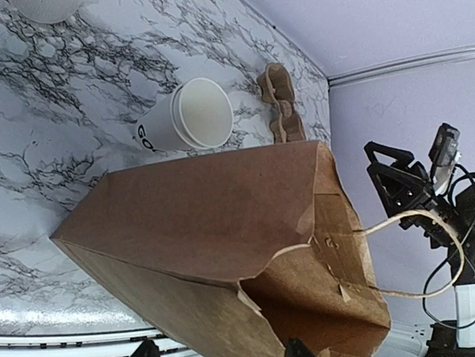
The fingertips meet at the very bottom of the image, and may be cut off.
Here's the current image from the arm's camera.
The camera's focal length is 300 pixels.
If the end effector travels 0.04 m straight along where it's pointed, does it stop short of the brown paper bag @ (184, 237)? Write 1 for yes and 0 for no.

1

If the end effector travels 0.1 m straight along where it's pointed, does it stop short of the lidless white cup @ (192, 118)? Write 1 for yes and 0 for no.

1

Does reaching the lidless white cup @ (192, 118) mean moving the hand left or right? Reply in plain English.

It's left for the lidless white cup @ (192, 118).

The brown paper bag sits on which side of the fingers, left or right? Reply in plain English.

Easy: left.

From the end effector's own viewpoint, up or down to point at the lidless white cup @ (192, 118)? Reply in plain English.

Shift up, then it points at the lidless white cup @ (192, 118).

